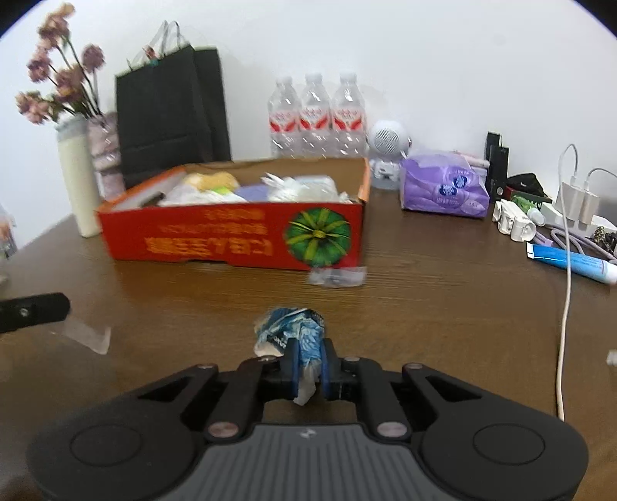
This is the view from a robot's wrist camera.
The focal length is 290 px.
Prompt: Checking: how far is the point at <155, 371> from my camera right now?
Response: 0.175m

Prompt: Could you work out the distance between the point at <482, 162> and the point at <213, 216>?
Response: 0.469m

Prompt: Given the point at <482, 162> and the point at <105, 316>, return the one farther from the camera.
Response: the point at <482, 162>

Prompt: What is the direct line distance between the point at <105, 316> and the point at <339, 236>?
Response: 0.235m

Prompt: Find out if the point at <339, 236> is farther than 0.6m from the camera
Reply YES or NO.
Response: NO

